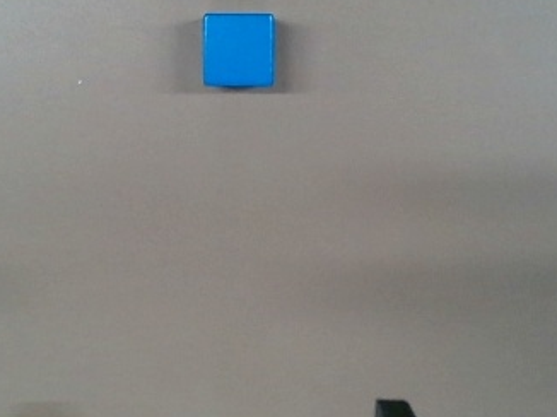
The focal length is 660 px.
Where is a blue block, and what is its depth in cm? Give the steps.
Location: (238, 40)
Opposite edges: (239, 12), (239, 86)
Apparent size = 86 − 12 = 74 px
Physical size ≈ 5.1 cm
Depth = focal length × physical size ÷ apparent size = 660 × 5.1 ÷ 74 = 45.5 cm
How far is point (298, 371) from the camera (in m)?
0.56
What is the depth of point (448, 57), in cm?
50.2
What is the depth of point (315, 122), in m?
0.51
